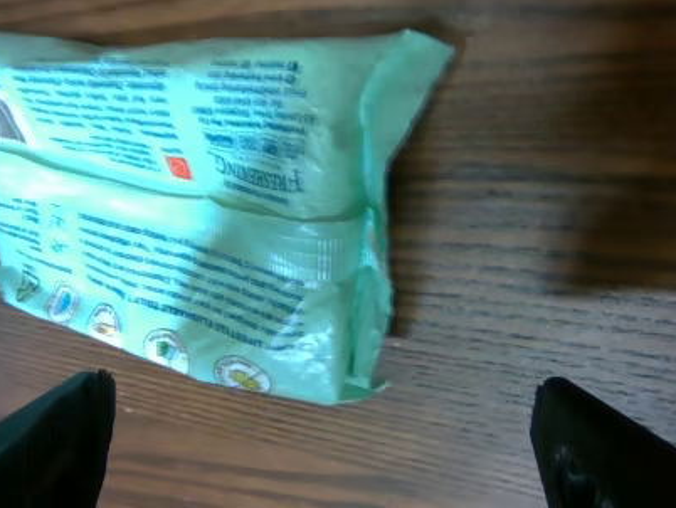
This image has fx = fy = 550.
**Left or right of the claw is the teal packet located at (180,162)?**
left

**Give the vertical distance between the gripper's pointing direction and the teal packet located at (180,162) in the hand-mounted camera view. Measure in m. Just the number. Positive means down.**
-0.035

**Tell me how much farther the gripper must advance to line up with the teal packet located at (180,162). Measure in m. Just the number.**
0.027

